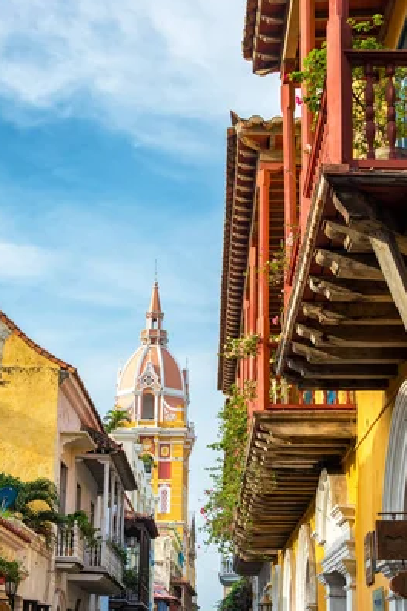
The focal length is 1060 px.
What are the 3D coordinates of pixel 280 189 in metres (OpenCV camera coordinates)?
(1.10, -1.66, 15.19)

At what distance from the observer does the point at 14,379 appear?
26.0 meters

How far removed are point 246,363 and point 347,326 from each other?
10391 millimetres

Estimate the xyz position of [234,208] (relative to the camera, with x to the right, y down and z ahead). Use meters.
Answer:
(0.51, -1.61, 17.52)

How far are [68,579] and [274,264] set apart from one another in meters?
19.1

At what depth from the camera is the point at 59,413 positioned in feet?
85.2

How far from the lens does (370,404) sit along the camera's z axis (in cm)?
1046

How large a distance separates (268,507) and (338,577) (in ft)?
12.3

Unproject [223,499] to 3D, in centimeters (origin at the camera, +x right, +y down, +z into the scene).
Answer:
(36, 352, 1901)

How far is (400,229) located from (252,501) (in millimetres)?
11023

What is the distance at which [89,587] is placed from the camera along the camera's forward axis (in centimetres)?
2995

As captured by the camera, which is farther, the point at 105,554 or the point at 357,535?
the point at 105,554

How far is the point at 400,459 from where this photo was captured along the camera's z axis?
350 inches

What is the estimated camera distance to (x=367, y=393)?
1063 centimetres

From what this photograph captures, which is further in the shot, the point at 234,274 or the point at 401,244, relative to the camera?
the point at 234,274

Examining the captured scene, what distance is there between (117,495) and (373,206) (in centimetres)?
3366

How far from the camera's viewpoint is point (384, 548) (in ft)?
23.1

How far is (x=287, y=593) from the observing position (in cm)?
2126

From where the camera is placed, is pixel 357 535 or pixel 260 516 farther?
pixel 260 516

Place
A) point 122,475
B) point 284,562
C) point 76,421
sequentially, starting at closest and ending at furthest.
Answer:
point 284,562
point 76,421
point 122,475

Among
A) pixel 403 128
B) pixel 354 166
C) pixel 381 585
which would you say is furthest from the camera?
pixel 381 585

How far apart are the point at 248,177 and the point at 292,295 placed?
8.09m

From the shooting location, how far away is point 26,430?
83.5 ft
